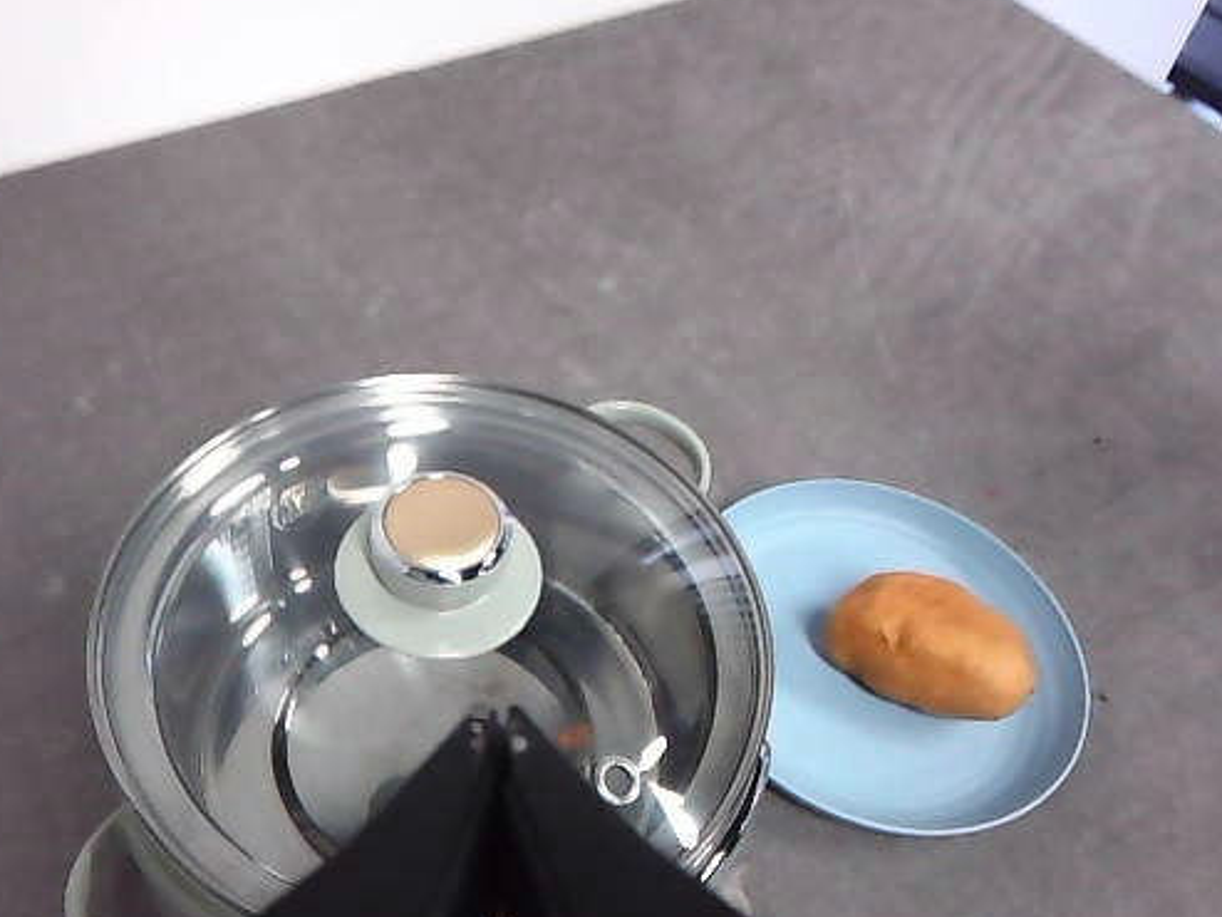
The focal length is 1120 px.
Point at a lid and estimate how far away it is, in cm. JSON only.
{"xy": [392, 558], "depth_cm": 36.6}
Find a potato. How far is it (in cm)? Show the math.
Pixel: (915, 638)
Edges: (914, 704), (954, 584)
Size in pixels = √((954 - 914)² + (704 - 584)²) = 126 px
Real size ≈ 6.0 cm
Depth = focal length · real size / size in pixels = 1120 · 6.0 / 126 = 53.3 cm
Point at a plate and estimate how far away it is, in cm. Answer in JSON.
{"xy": [893, 769], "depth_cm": 53.8}
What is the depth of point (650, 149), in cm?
85.1
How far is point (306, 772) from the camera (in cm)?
46.6
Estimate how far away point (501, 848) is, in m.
0.114
